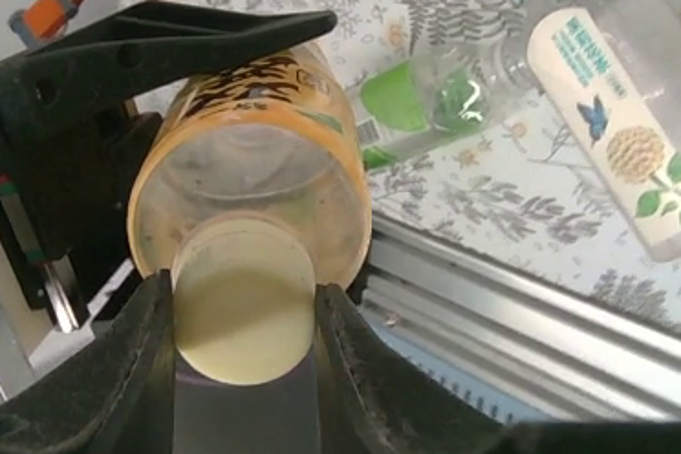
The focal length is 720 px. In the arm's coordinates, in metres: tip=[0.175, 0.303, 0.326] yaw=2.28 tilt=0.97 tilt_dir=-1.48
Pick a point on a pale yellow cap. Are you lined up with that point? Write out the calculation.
Pale yellow cap: pixel (244, 332)
Where the gripper would land if it went straight down: (249, 292)
Gap right in the picture ≈ 0.003 m
Gap up in the picture ≈ -0.007 m
Picture right, in the arm's axes = (cos(yaw), sin(yaw)) = (cos(2.28), sin(2.28)) = (-0.651, 0.759)
Picture up, in the arm's axes = (-sin(yaw), cos(yaw)) = (-0.759, -0.651)
Move = gap right · picture right + gap up · picture up = 0.003 · (-0.651, 0.759) + (-0.007) · (-0.759, -0.651) = (0.003, 0.007) m
New position = tip + move = (0.175, 0.303) + (0.003, 0.007) = (0.178, 0.310) m
Distance to move = √(0.003² + 0.007²) = 0.008 m
Lined up (within 0.02 m)? 0.008 < 0.02, so yes
